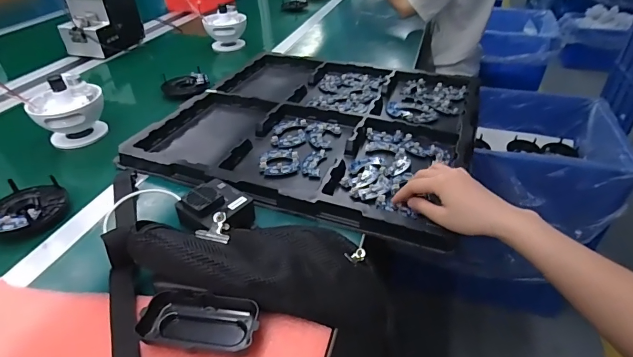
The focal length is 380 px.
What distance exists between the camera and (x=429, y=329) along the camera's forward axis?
1088 millimetres

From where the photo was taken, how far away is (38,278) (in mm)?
446

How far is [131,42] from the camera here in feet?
3.588

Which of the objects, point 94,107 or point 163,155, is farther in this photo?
point 94,107

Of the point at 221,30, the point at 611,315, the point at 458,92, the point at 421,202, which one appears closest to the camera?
the point at 611,315

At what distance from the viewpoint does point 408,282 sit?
1.135 meters

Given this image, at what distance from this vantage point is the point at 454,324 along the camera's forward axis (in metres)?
1.109

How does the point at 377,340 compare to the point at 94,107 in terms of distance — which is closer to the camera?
the point at 377,340

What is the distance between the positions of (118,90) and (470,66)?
44.98 inches

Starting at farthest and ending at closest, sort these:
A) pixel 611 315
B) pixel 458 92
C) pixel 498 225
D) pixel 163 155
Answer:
pixel 458 92
pixel 163 155
pixel 498 225
pixel 611 315

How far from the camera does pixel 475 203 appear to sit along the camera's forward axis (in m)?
0.428

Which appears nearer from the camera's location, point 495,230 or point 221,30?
point 495,230

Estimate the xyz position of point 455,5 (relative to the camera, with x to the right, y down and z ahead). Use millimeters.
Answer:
(437, -543, 1195)

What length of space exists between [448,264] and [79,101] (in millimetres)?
1041

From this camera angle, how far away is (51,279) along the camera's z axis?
449mm

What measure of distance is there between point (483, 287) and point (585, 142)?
54.3 centimetres

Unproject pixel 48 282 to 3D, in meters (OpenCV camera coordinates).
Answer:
(-0.312, 0.121, 0.444)

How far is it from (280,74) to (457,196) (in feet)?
2.024

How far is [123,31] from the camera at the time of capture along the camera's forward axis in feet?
3.465

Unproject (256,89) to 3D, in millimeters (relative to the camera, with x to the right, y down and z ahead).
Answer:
(-140, -207, 892)

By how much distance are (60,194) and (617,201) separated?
1.115 m

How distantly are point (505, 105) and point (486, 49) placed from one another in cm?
63.7

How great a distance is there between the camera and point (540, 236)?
1.275 feet
